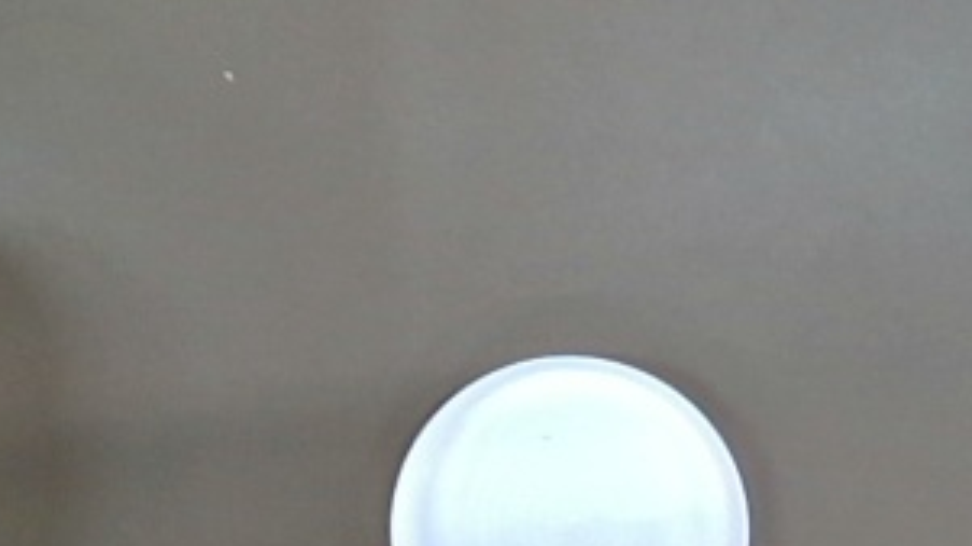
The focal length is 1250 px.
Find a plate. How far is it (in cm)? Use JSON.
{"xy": [566, 489], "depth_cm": 65.7}
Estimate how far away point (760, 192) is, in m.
0.640
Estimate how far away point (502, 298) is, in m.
0.649
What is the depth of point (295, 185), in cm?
64.4
